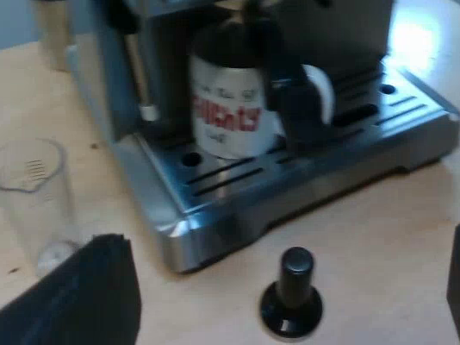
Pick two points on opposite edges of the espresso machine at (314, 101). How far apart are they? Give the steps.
Actual size ≈ 36.0 cm
Edge pixels: (86, 101), (447, 101)
Size in pixels = 447 - 86 = 361 px
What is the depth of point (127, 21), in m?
0.384
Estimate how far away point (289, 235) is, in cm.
46.4
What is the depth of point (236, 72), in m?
0.387
